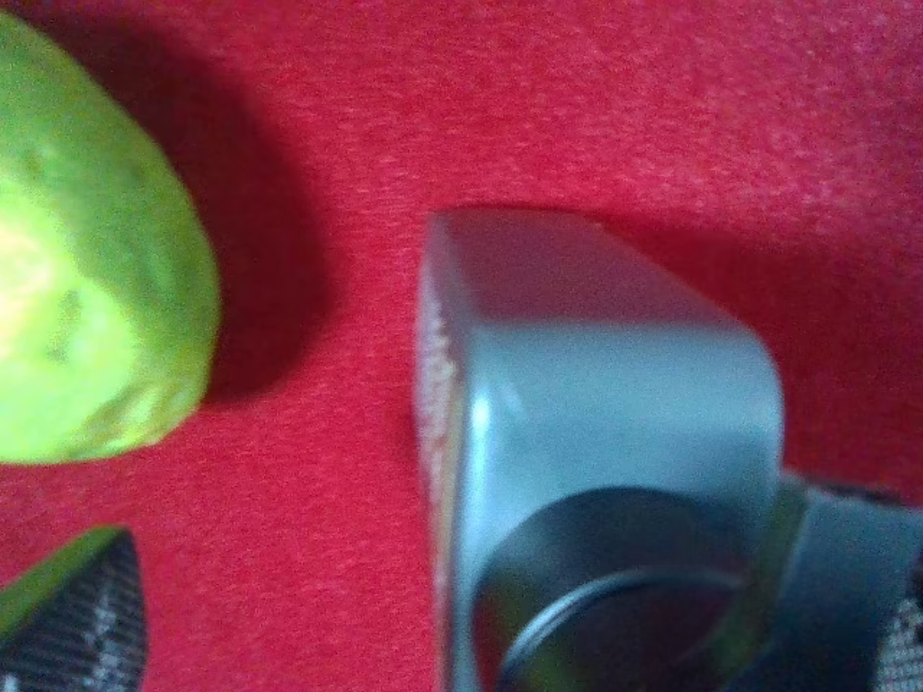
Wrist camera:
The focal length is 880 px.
Operator: Which way should I jog the tool to line it up with the green fruit located at (87, 260), left or right?
Robot: left
Operator: Check whether the bottle located at (606, 404) sits less than 1.6 centimetres away from the jaw tips. Yes or no?
Robot: No
Operator: Quick check: fingertips to the green fruit located at (87, 260), along the approach axis, how far, in centimeters? Just the number.
Robot: 2.7
Operator: in gripper-cam coordinates, is the green fruit located at (87, 260) an up move or a down move?
Robot: up
